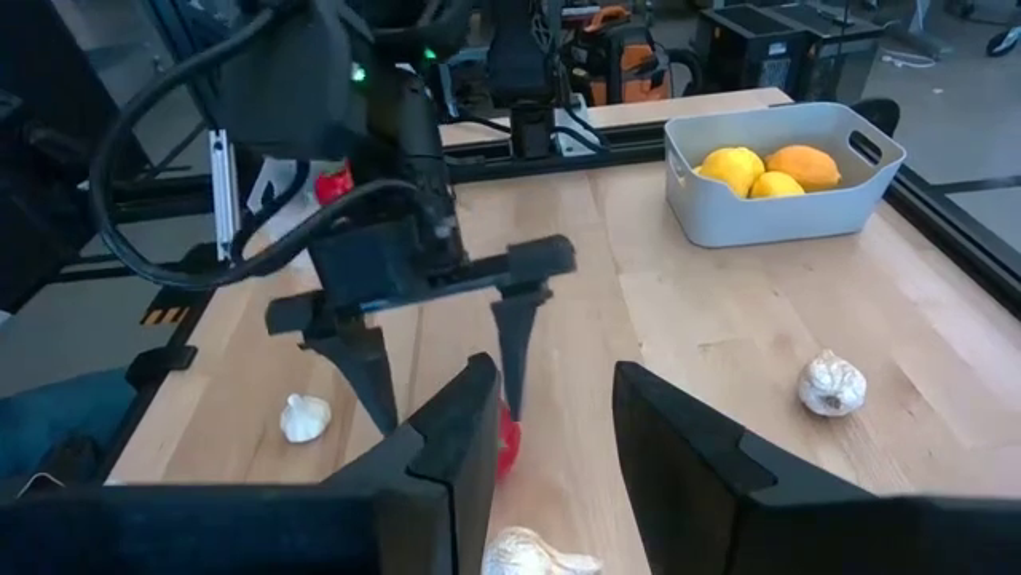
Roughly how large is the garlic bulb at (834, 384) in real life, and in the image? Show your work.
Actual span: about 4.1 cm
Edges: (815, 413), (849, 362)
Span in pixels = sqrt((849 - 815)^2 + (413 - 362)^2) = 61 px
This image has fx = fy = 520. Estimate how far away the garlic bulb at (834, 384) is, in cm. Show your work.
Depth = focal length * actual span / span in pixels = 520 * 4.1 / 61 = 35.0 cm
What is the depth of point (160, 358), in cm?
47.3
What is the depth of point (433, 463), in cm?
6.3
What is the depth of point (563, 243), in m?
0.273
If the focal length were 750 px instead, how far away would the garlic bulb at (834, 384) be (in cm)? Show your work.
Depth = focal length * actual span / span in pixels = 750 * 4.1 / 61 = 50.4 cm
